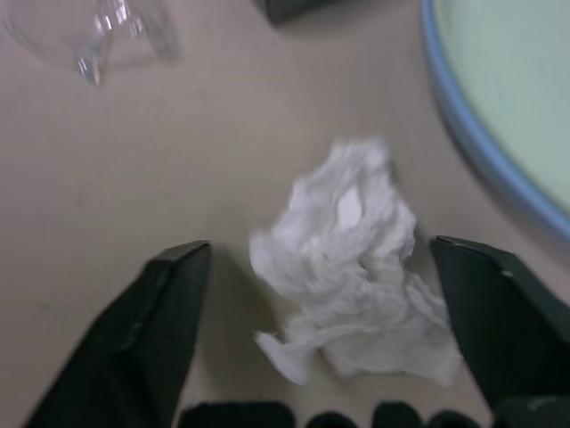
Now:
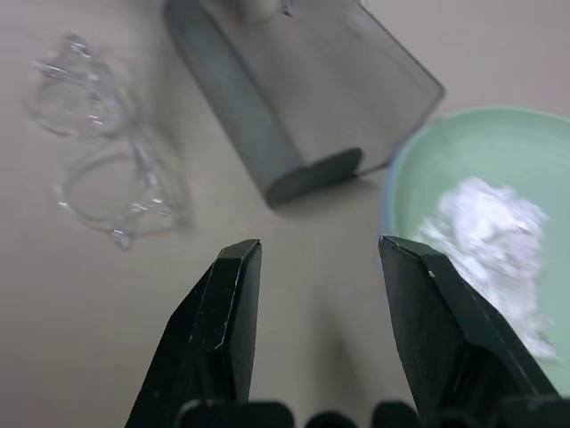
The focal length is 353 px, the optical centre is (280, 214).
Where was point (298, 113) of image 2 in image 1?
out of view
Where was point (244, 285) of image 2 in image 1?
on the gripper
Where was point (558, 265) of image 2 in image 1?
out of view
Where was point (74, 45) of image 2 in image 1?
out of view
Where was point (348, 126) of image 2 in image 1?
out of view
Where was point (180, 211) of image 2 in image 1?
[160, 37]
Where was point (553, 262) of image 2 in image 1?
out of view
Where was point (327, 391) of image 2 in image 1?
hidden
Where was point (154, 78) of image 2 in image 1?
out of view
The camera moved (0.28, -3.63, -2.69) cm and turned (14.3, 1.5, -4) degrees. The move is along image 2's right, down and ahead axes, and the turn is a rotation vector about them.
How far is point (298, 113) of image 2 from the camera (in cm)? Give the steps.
Match in image 1: out of view, so can't triangulate
Depth ≈ 21.5 cm
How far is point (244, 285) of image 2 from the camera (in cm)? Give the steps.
Match in image 1: it moves with the camera, so can't triangulate
Depth ≈ 7.5 cm
